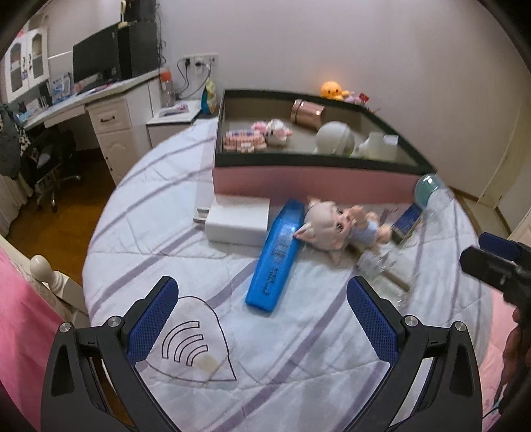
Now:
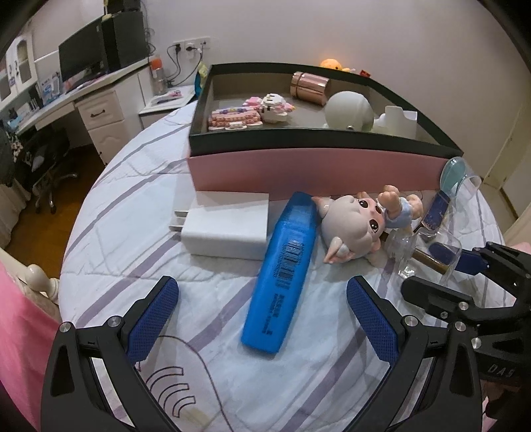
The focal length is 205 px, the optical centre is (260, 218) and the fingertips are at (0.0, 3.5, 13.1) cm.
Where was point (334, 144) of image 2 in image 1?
[322, 164]
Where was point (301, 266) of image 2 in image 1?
[291, 249]
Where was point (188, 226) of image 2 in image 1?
[209, 218]
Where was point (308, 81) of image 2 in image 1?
[306, 109]
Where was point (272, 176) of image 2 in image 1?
[273, 186]
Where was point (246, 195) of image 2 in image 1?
[253, 199]
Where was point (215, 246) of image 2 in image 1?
[229, 234]
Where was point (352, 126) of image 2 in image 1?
[335, 151]
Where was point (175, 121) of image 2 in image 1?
[192, 137]
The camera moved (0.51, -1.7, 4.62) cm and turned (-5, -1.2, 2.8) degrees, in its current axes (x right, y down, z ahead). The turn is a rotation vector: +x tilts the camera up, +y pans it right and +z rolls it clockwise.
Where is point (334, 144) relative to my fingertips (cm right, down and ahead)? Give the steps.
In image 1: (322, 164)
Lens distortion: too large to triangulate
Estimated depth ≈ 12.1 cm
Right of the camera ≈ 4.8 cm
Down from the camera ≈ -4.9 cm
From the fingertips = (right, down, depth) - fingertips = (4.8, -4.9, 12.1) - (0.0, 3.5, 13.1) = (4.8, -8.4, -1.0) cm
If I closed now, would that point be between the fingertips? no
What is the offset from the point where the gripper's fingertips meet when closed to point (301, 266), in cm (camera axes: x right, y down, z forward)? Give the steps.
In image 1: (291, 249)
Lens distortion: small
Without the rotation = (291, 249) rotated by (5, 1.2, -2.8) degrees = (296, 229)
Parallax in y = 229 - 266 = -37 px
Pixels from centre = 229 - 218 = 11 px
Depth = (focal length · move down - pixels from centre · move ahead) / parallax = (205 · (-1.7) - 11 · 4.62) / (-37) = (-348.5 - 50.82) / (-37) = -399.32 / (-37) = 10.8 cm
Right of the camera ≈ 2.3 cm
Down from the camera ≈ 2.6 cm
From the fingertips = (right, down, depth) - fingertips = (2.3, 2.6, 10.8) - (0.0, 3.5, 13.1) = (2.3, -0.9, -2.3) cm
If I closed now, would that point be between the fingertips? maybe
